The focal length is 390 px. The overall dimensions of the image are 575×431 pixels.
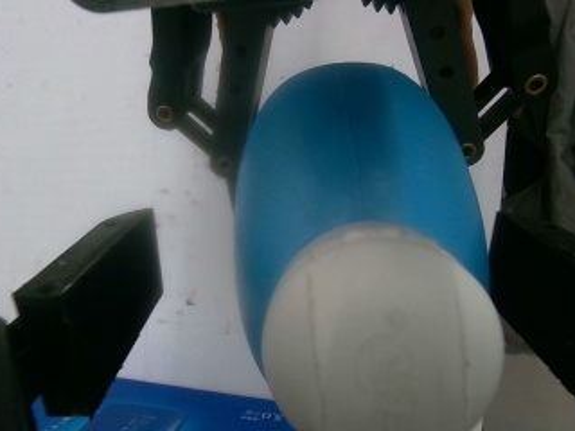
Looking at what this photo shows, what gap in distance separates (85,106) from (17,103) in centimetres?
7.1

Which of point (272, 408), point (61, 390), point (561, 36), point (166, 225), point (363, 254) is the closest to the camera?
point (363, 254)

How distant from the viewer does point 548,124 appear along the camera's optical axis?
1.383ft

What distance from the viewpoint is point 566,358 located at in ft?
0.27

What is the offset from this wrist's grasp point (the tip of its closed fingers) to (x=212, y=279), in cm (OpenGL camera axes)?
(-7.4, -4.9, -23.2)

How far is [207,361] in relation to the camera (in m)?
0.35

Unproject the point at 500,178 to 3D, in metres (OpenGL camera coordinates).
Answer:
(0.173, 0.030, -0.318)

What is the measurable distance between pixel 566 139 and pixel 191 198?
0.40 metres

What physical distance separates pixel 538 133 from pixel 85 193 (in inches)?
18.92

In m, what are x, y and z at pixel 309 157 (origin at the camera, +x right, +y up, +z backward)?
(0.004, 0.009, -0.063)

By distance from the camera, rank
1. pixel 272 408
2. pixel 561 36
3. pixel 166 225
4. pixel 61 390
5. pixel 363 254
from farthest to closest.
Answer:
1. pixel 561 36
2. pixel 166 225
3. pixel 272 408
4. pixel 61 390
5. pixel 363 254

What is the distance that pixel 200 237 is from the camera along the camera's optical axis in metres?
0.35

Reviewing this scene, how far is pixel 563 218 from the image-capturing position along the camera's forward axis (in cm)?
39.9

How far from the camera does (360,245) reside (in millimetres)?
50

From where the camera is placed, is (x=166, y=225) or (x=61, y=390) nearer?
(x=61, y=390)

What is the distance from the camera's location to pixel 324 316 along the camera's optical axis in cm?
4.8

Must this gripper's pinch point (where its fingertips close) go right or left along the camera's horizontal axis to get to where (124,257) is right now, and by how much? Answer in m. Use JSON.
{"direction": "left", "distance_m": 0.049}

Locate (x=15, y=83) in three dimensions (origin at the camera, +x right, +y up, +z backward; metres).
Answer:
(-0.260, 0.126, -0.366)

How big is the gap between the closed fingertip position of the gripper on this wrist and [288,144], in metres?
0.05

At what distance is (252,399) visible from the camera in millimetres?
337

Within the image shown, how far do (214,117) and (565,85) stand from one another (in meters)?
0.46

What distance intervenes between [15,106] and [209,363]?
30.4cm

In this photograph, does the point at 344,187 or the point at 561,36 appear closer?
the point at 344,187

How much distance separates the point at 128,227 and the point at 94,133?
0.990ft

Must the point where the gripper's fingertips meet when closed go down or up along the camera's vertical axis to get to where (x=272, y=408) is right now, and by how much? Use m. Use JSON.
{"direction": "down", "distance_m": 0.153}

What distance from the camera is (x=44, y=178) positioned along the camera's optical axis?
1.191 ft

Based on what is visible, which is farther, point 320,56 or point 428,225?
point 320,56
